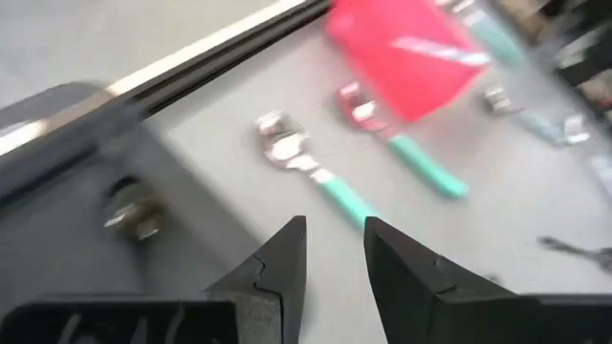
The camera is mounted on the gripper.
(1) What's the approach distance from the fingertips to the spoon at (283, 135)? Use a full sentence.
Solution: Depth-wise, along the approach, the spoon at (283, 135) lies in front of the fingers by 18.9 centimeters.
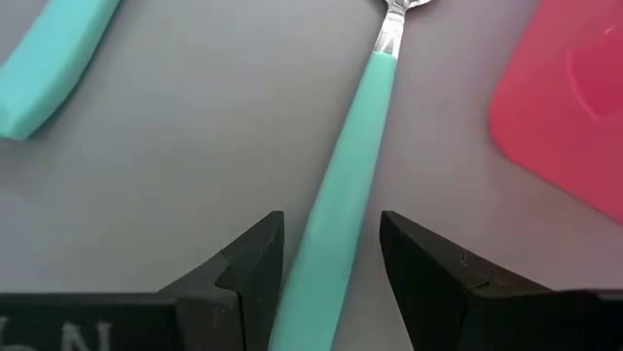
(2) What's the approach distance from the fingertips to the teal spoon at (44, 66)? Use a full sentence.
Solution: Depth-wise, along the approach, the teal spoon at (44, 66) lies in front of the fingers by 1.8 centimeters.
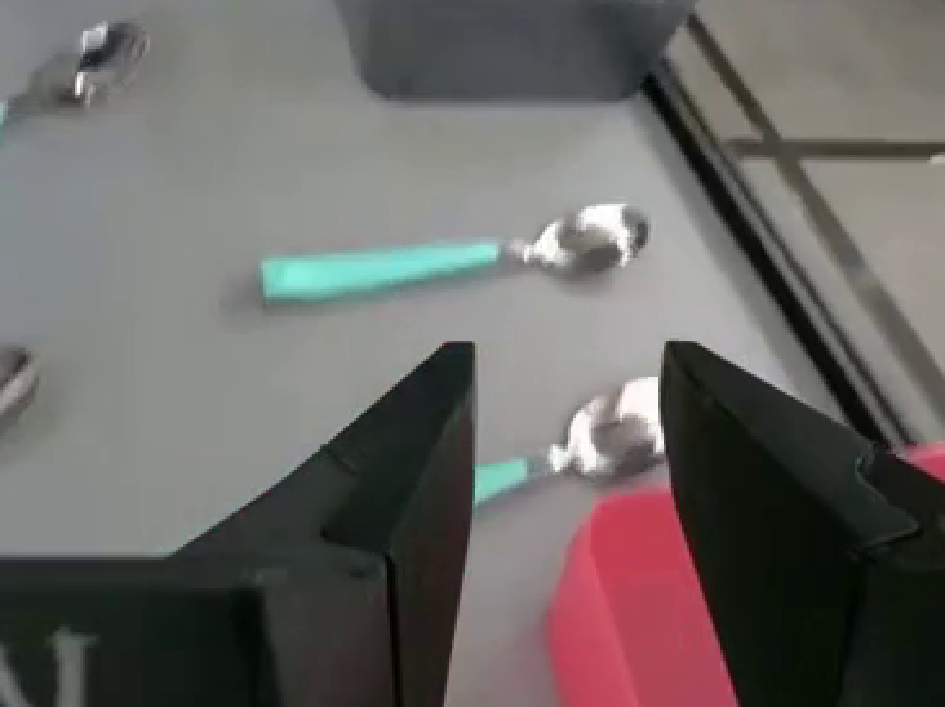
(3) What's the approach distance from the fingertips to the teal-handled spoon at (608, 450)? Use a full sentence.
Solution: Depth-wise, along the approach, the teal-handled spoon at (608, 450) lies in front of the fingers by 19.7 centimeters.
